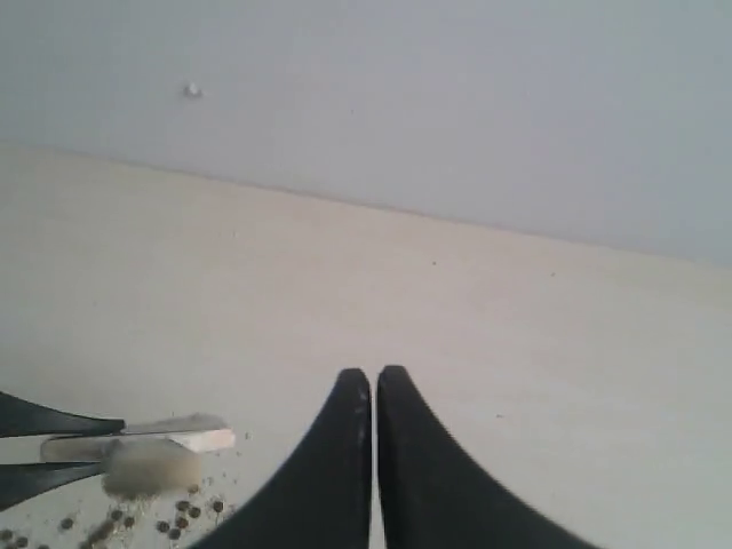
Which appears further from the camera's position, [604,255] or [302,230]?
[302,230]

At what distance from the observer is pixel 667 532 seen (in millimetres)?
407

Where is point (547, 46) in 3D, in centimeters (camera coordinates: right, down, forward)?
(13.8, -15.6, 42.9)

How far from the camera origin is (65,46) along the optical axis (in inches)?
24.03

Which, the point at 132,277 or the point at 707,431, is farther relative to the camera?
the point at 132,277

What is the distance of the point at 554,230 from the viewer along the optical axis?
0.580 m

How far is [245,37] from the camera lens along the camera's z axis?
1.709 feet

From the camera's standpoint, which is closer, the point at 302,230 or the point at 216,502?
the point at 216,502

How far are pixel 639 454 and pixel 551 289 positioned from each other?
16.3 centimetres

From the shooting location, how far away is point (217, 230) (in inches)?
25.23

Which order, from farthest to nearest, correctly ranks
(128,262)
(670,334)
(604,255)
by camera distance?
(128,262) → (604,255) → (670,334)

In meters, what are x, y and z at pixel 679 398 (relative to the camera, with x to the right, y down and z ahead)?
(0.260, 0.120, 0.469)

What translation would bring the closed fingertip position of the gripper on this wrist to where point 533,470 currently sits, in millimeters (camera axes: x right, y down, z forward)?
(131, 137, 323)

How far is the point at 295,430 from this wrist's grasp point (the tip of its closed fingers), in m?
0.387

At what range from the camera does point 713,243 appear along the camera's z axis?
0.526 meters

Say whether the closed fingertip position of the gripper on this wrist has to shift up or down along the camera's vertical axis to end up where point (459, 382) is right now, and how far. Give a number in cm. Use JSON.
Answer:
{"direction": "down", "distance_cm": 8.0}

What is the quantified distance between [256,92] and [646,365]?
44.4 cm

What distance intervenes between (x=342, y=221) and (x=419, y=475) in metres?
0.559

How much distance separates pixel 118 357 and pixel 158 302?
2.62 inches

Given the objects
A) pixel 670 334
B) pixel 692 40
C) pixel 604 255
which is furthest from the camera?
pixel 604 255

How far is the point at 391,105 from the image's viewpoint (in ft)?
1.720

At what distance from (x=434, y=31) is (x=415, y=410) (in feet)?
1.351

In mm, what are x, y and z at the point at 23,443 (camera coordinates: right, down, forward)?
(-299, 167, 499)

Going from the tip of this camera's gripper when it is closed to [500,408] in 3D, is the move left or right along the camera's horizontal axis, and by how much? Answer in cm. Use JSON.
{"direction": "right", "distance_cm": 11.3}

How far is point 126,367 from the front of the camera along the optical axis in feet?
1.769

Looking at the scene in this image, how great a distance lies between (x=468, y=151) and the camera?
1.760 feet

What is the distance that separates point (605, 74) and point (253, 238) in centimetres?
38.3
